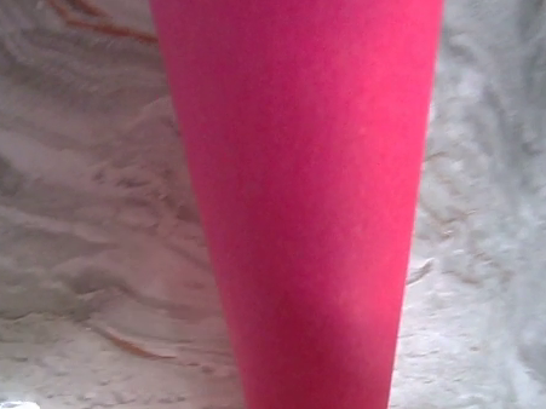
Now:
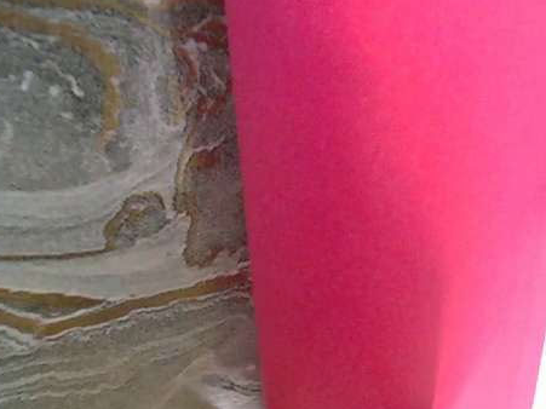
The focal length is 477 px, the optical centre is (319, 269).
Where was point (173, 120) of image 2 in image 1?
out of view
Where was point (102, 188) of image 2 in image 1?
out of view
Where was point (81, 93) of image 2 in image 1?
out of view
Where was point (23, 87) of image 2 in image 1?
out of view
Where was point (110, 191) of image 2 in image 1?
out of view
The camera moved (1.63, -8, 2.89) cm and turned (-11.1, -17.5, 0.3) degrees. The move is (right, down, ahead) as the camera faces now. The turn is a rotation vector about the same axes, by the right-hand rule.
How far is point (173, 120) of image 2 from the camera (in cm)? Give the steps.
Match in image 1: out of view, so can't triangulate
Depth: about 6.7 cm
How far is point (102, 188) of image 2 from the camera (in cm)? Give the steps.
Match in image 1: out of view, so can't triangulate
Depth: about 6.6 cm
